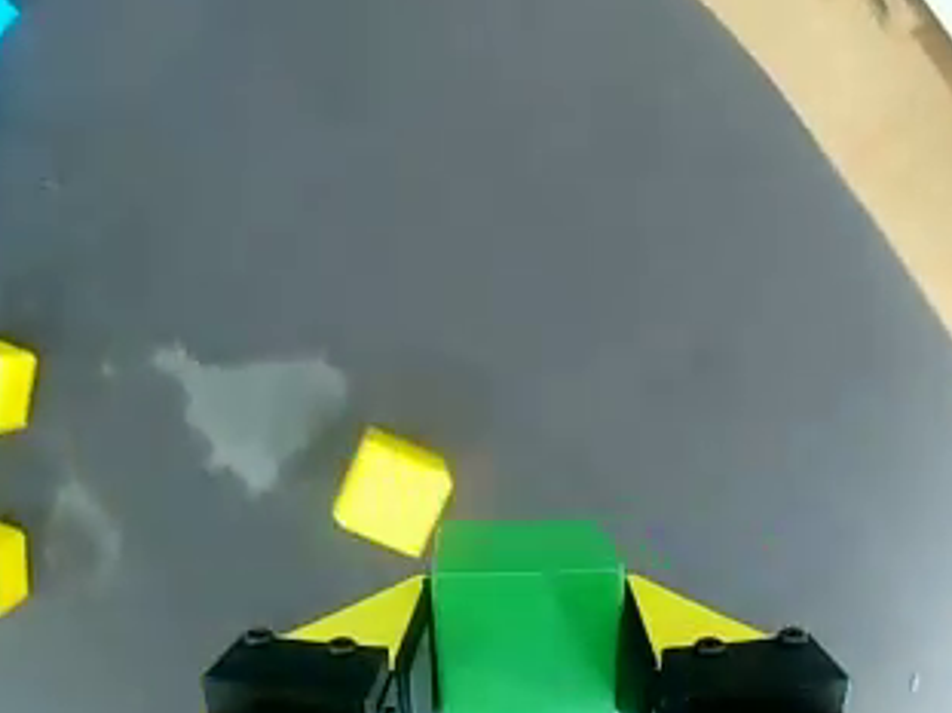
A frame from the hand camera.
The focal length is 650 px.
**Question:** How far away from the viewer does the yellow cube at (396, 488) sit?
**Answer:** About 20.2 cm

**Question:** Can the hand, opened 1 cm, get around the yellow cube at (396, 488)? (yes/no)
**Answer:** No

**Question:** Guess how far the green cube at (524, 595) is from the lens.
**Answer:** About 9.7 cm

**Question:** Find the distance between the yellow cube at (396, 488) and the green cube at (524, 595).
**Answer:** About 11.5 cm

